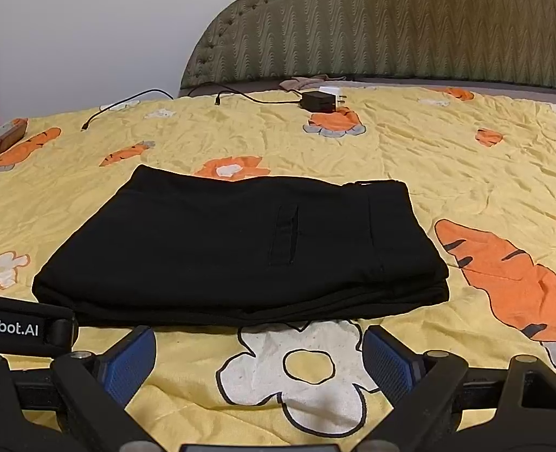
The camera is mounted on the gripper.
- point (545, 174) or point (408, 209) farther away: point (545, 174)
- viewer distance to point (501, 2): 1164mm
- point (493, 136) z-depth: 603mm
